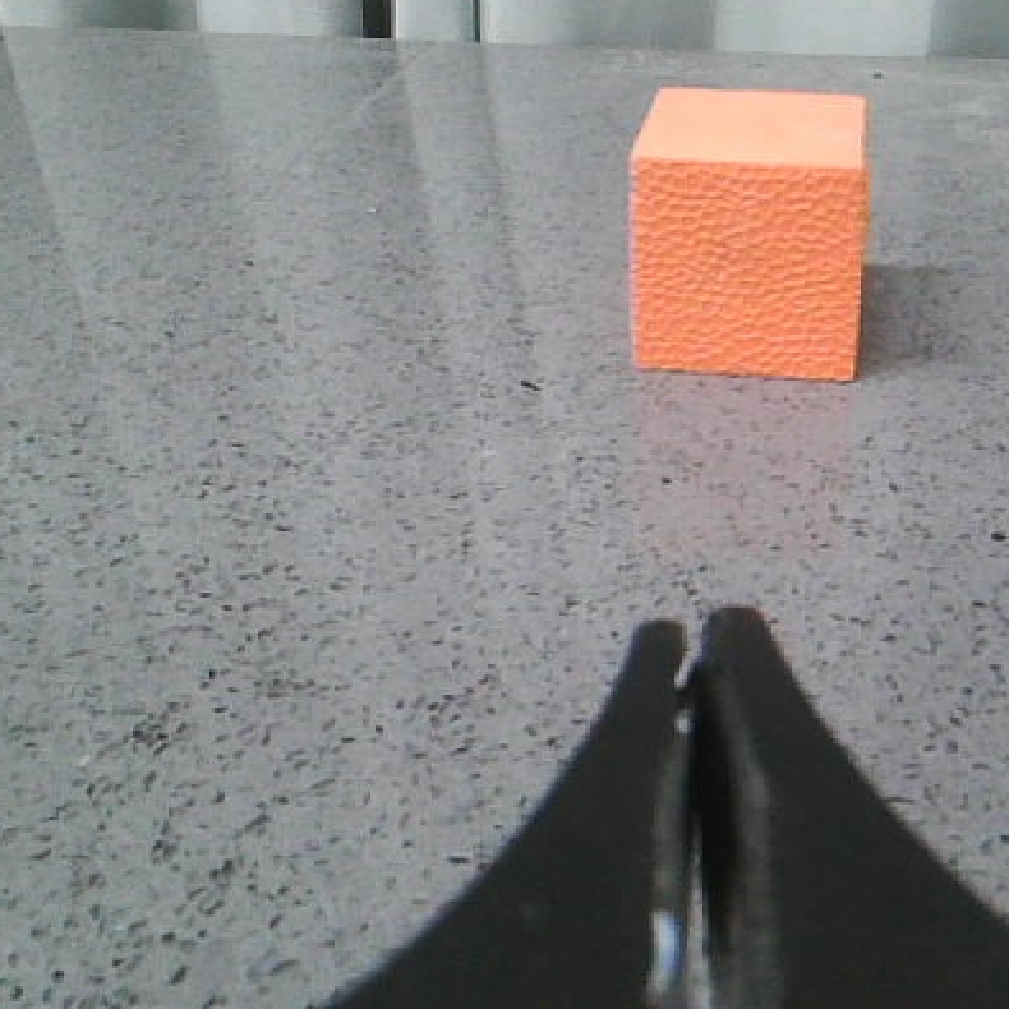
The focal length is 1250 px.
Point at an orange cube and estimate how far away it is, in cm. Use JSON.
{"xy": [749, 180], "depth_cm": 30.8}
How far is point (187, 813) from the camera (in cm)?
20.2
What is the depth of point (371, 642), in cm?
23.8
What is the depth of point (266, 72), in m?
0.593
